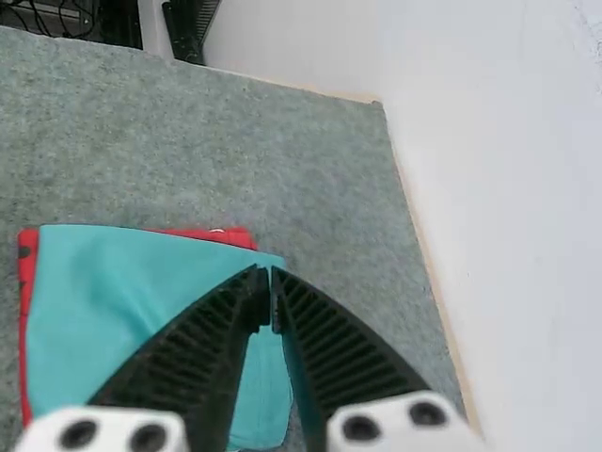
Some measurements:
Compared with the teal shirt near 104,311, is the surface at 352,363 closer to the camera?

yes

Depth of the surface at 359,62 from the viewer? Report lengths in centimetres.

58.8 cm

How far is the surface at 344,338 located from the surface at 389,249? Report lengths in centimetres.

37.6 cm

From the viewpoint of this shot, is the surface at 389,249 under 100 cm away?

yes

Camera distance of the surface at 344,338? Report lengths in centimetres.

9.9 cm

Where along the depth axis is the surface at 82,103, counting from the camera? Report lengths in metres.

0.366 m

